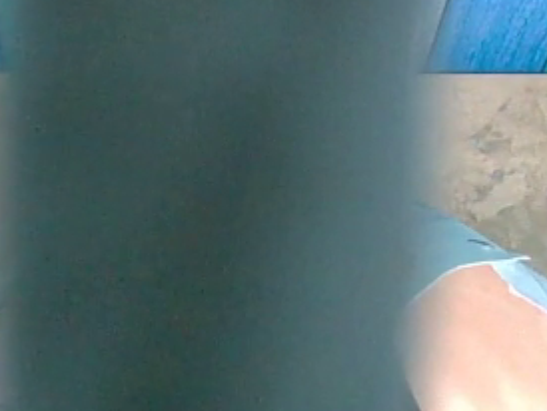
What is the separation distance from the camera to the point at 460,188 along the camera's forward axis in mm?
472

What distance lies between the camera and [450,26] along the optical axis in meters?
0.521

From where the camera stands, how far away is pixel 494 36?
0.535m

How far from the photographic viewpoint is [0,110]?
46.6 cm

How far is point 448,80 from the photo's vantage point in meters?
0.529

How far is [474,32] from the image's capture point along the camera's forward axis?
52.9cm
